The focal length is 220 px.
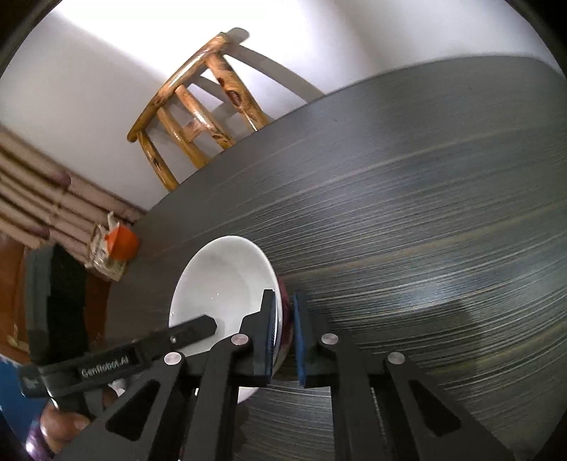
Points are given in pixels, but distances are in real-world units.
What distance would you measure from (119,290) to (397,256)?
60.6 cm

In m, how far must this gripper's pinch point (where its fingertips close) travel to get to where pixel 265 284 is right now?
0.027

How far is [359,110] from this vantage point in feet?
0.632

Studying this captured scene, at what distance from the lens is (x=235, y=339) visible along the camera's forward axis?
79 millimetres

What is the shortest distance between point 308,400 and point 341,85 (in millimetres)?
500

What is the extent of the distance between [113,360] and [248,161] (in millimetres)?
260

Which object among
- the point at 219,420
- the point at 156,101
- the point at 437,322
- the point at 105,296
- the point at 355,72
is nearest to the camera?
the point at 219,420

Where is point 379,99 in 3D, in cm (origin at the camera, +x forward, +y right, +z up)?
(18.2, 10.3, 15.1)

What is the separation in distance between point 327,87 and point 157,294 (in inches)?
19.60

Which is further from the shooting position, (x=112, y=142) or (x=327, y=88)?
(x=112, y=142)

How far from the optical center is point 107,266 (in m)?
0.426

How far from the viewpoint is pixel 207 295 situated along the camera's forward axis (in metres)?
0.170

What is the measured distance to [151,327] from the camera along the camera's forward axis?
10.73 inches

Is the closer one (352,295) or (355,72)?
(352,295)

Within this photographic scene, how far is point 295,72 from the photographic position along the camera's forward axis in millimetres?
344

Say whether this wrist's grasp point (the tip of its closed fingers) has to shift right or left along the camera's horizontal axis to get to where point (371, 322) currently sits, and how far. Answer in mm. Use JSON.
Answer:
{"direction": "right", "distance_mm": 53}

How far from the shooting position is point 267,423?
125 mm

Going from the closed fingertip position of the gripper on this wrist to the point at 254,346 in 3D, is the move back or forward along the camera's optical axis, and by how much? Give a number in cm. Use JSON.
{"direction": "back", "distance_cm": 5.0}

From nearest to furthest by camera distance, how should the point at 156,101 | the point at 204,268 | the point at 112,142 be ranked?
the point at 204,268
the point at 156,101
the point at 112,142

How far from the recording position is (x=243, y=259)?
0.152 metres

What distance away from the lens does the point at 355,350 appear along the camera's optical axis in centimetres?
6.9

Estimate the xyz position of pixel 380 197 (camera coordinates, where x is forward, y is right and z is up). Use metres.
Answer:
(0.147, 0.071, 0.032)

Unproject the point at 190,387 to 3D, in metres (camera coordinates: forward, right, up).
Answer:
(0.062, -0.034, -0.053)

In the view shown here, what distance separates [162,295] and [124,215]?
32.45 inches

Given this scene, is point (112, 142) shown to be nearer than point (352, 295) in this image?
No

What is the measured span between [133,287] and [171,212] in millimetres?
183

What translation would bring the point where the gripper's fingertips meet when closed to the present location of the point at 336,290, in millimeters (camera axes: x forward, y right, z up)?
(13, 35, 4)
